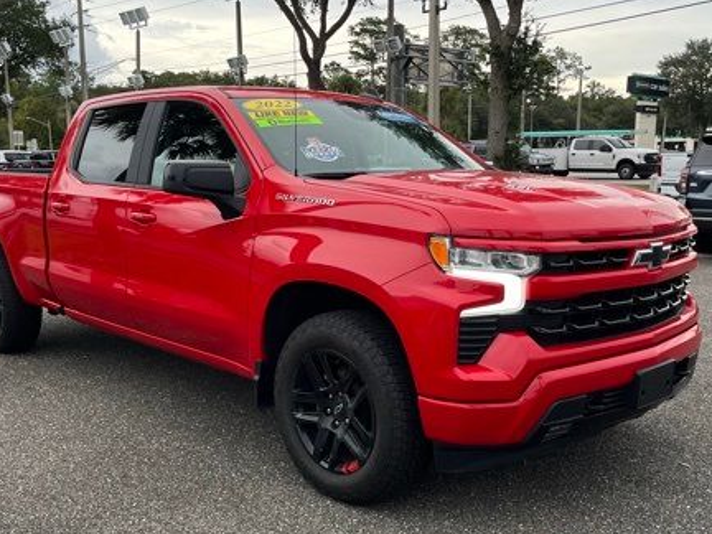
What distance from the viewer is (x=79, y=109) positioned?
17.5ft

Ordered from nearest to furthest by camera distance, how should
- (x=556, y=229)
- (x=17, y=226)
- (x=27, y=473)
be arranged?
(x=556, y=229)
(x=27, y=473)
(x=17, y=226)

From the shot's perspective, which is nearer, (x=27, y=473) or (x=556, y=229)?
(x=556, y=229)

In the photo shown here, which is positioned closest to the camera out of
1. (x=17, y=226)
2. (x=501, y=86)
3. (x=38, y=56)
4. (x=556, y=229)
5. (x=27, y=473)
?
(x=556, y=229)

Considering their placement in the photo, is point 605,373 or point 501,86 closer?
point 605,373

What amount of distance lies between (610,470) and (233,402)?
7.06ft

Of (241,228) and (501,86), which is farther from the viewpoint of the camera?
(501,86)

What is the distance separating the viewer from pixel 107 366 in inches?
221

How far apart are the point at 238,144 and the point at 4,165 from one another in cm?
440

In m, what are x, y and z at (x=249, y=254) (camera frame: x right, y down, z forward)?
(-0.48, -0.05, 3.73)

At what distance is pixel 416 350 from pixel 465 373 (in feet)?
0.68

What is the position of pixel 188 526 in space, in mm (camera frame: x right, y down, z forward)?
(-668, 1037, 3250)

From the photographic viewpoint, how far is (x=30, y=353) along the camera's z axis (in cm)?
596

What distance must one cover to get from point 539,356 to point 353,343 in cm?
72

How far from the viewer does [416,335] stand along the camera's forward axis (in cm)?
306

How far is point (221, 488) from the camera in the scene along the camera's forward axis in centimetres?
363

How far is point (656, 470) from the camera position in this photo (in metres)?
3.89

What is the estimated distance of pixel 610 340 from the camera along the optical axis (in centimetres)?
326

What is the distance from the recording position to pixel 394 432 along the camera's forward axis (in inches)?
125

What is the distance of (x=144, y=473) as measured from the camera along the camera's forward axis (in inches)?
149

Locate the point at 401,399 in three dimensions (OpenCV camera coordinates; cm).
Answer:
(17, 51, 315)

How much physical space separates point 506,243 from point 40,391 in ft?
10.9

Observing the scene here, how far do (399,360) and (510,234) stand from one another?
644 mm
